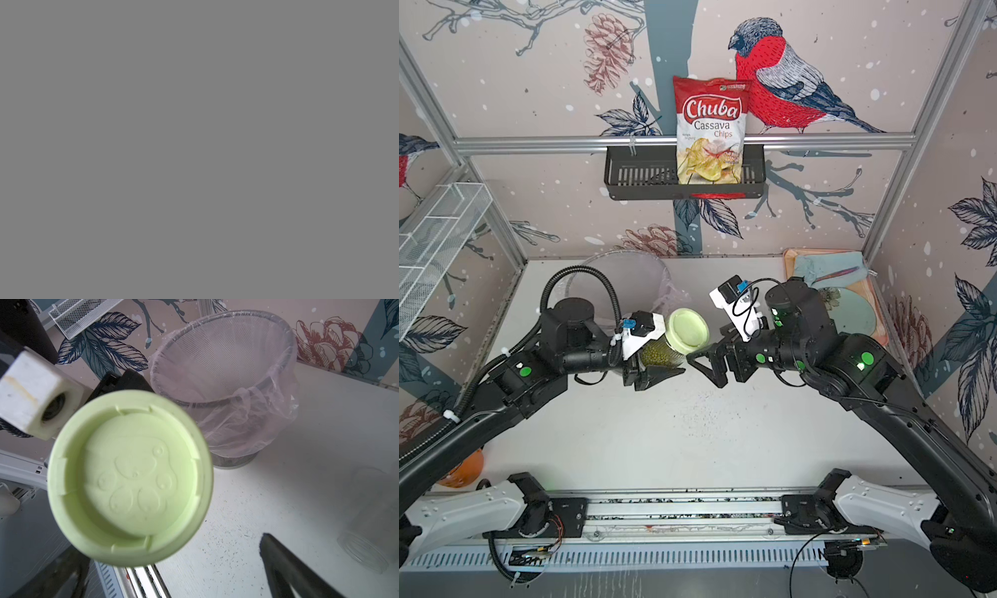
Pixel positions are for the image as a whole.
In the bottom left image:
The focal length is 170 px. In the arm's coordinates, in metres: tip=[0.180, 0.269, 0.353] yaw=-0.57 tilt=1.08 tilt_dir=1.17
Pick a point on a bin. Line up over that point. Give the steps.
Bin: at (224, 356)
Spot straight below the gripper: (175, 542)
Offset right in the picture ≈ 0.073 m
Offset up in the picture ≈ 0.378 m
Picture right, in the arm's axes = (cos(yaw), sin(yaw)) = (cos(-0.57), sin(-0.57)) = (0.842, -0.540)
Picture up, in the arm's axes = (-sin(yaw), cos(yaw)) = (0.540, 0.842)
Move = offset right * picture right + offset up * picture up = 0.073 * (0.842, -0.540) + 0.378 * (0.540, 0.842) = (0.266, 0.279) m
New position = tip + move = (0.180, 0.269) + (0.266, 0.279) = (0.446, 0.548) m
Distance to move = sqrt(0.266^2 + 0.279^2) = 0.385 m
Lined up to begin with (within 0.02 m)? 0.385 >= 0.02, so no
